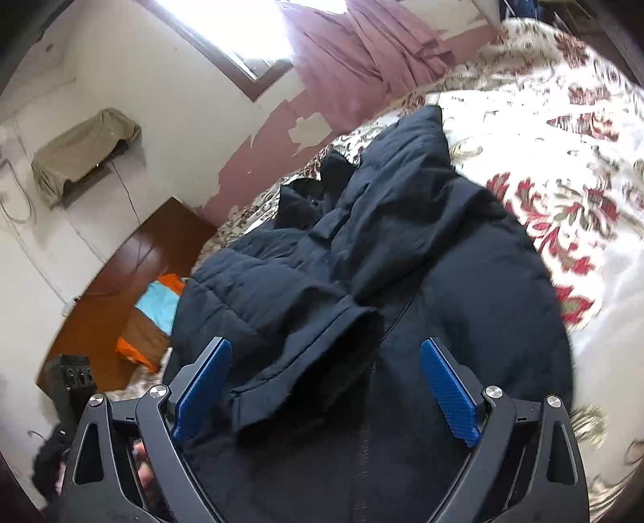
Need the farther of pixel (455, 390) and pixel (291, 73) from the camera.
Pixel (291, 73), by depth.
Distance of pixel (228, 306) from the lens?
25.5 cm or so.
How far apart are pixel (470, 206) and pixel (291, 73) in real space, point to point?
Just about 119.8 cm.
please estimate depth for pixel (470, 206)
The camera is 12.5 cm from pixel (470, 206).
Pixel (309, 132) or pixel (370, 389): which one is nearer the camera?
Pixel (370, 389) is nearer the lens.
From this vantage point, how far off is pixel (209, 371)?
It's 8.5 cm away.
